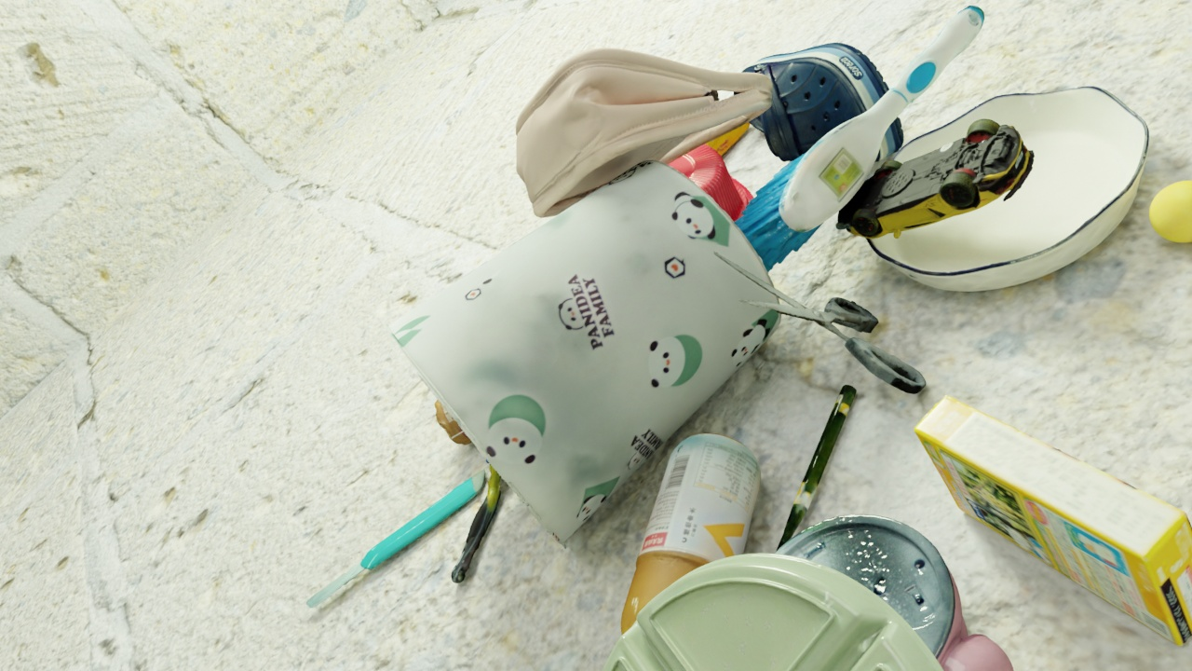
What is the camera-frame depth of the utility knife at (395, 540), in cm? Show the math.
Opposite edges: (307, 605), (486, 477)
Real size across the line of sight ≈ 21.4 cm
Size in the image = √((486 − 307)² + (605 − 477)²) = 220 px
Focal length ≈ 850 px
Distance from the camera = focal length × real size ÷ size in the image = 850 × 21.4 ÷ 220 = 82.7 cm
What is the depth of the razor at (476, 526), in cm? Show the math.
Opposite edges: (498, 473), (458, 583)
Real size across the line of sight ≈ 10.7 cm
Size in the image = √((498 − 458)² + (583 − 473)²) = 117 px
Distance from the camera = focal length × real size ÷ size in the image = 850 × 10.7 ÷ 117 = 77.7 cm
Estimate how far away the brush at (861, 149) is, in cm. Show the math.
Opposite edges: (747, 238), (983, 21)
Real size across the line of sight ≈ 27.0 cm
Size in the image = √((983 − 747)² + (238 − 21)²) = 321 px
Distance from the camera = focal length × real size ÷ size in the image = 850 × 27.0 ÷ 321 = 71.5 cm
